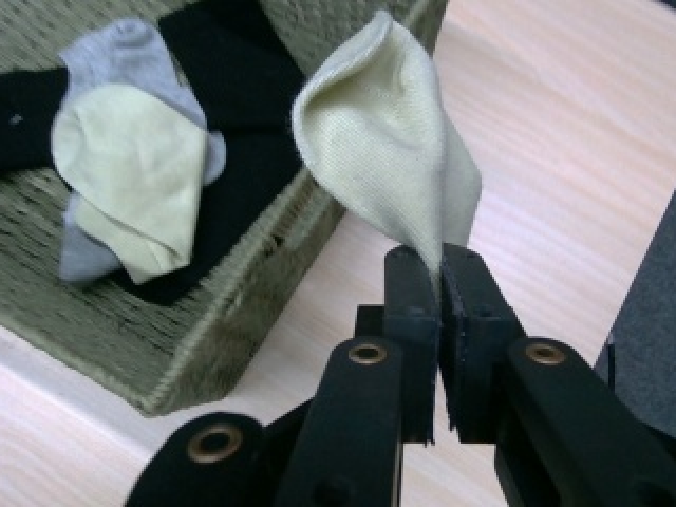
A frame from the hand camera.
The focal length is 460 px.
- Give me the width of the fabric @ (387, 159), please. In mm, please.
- approx. 37 millimeters
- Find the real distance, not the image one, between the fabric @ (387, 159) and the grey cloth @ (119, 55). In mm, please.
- approx. 290 millimeters
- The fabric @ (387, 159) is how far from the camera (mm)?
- approx. 114 millimeters
